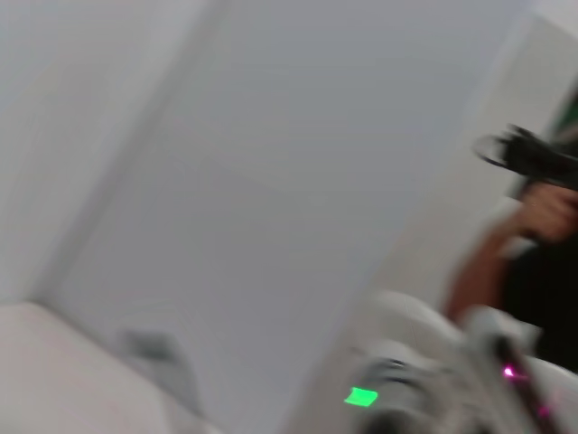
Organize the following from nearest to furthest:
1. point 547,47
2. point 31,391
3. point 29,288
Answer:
point 31,391
point 29,288
point 547,47

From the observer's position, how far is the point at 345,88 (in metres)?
0.733

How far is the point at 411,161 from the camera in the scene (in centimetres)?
73.6

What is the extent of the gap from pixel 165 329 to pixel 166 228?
0.463ft

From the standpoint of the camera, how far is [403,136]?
735 millimetres

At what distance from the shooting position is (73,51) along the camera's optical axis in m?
0.508

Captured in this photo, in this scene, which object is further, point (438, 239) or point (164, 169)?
point (438, 239)

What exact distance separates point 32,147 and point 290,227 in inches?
13.19

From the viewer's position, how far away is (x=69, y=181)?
646 mm

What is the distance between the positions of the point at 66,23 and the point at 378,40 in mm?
406

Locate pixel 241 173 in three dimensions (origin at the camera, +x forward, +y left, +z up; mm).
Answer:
(743, 56, 63)

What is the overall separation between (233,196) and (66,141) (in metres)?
0.232

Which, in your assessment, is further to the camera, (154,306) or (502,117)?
(502,117)

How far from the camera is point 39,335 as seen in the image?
69.3 centimetres

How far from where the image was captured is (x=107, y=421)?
599mm

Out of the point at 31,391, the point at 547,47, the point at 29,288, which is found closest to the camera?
the point at 31,391

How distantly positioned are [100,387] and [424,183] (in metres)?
0.482

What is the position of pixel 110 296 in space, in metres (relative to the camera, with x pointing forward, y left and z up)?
(0.765, 0.238, -0.106)

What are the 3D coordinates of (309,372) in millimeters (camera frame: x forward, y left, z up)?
(758, -36, -210)

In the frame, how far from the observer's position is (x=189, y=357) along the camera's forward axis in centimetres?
76.6

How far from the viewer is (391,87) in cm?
73.2

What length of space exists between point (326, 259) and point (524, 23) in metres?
0.403

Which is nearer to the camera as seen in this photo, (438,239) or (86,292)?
(86,292)
